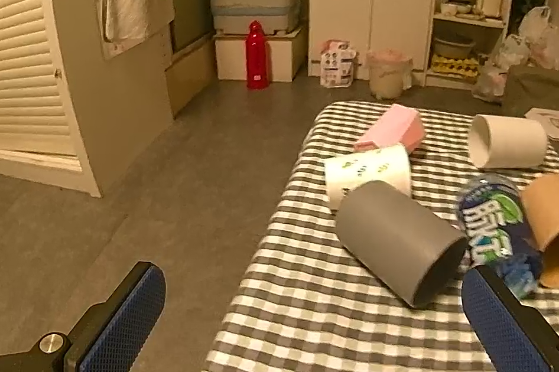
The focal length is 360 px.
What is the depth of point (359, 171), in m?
0.345
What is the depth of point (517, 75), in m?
1.104
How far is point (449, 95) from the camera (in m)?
1.990
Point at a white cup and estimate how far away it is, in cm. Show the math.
Location: (389, 165)
Opposite edges: (325, 184), (409, 169)
Size in the image = √((409 - 325)² + (184 - 169)²) = 85 px
Real size ≈ 8.1 cm
Distance from the camera = focal length · real size / size in the image = 360 · 8.1 / 85 = 34.3 cm
